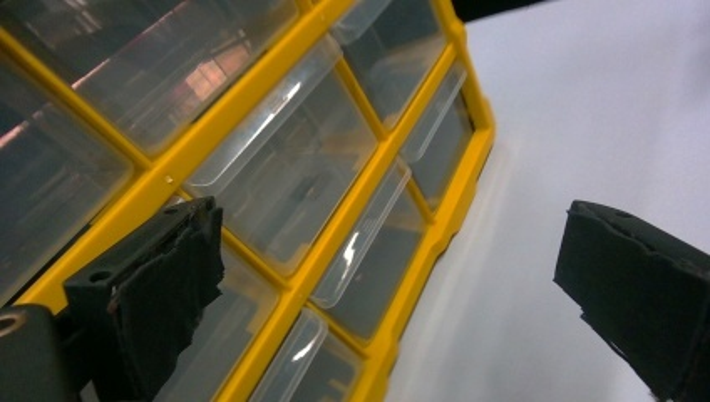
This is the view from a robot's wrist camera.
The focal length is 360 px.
Between point 424,360 and the drawer fronts seen at 285,168, what's the distance?
Options: 12.0 in | 6.7 in | 3.8 in
6.7 in
Is the drawer fronts seen at 285,168 more than 3 in from where the picture was taken?
Options: No | Yes
Yes
What's the distance from my viewpoint to point 496,171?
Options: 13.7 in | 19.7 in | 9.6 in | 28.1 in
13.7 in
I'd like the distance from the camera to point 337,42.
Options: 16.8 in | 8.1 in | 11.7 in
8.1 in
Does the camera see point 680,233 from a shorter distance than point 69,176?
Options: No | Yes
No
I want to know how far point 422,49 is from the camera.
Options: 6.0 in | 11.1 in
11.1 in
I want to know how far point 424,360 is from the camera.
Options: 19.3 in | 10.3 in | 36.4 in | 68.4 in
10.3 in
What's the z-distance of point 489,364 from the camera?
Options: 4.1 in | 6.2 in | 9.4 in | 14.1 in
9.4 in
